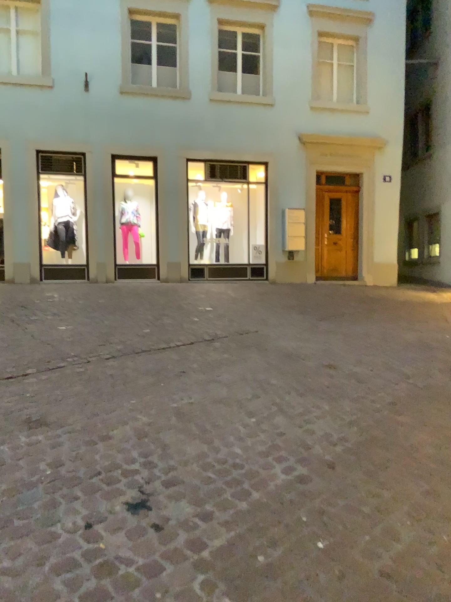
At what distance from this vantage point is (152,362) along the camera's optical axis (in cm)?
424

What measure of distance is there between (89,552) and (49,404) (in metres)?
1.55

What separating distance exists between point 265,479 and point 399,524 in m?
0.64

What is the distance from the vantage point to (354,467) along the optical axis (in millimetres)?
2543

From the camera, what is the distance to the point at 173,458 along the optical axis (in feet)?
8.46

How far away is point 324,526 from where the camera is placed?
2045 millimetres

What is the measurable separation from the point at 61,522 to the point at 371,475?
58.0 inches

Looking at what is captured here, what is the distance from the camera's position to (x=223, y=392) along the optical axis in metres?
3.58

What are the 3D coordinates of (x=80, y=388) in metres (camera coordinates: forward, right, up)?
(3.58, -1.05, -0.68)

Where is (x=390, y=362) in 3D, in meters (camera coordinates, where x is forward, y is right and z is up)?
(4.50, 1.50, -0.61)

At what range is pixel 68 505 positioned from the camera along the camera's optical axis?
2.14 m

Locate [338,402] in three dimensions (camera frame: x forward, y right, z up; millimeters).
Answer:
(3471, 797, -754)

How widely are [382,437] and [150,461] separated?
1365 millimetres

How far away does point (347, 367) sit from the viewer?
170 inches

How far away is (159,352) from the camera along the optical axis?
14.9ft

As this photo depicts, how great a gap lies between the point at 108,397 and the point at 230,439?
1024 millimetres

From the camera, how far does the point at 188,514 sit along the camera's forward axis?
6.91 ft
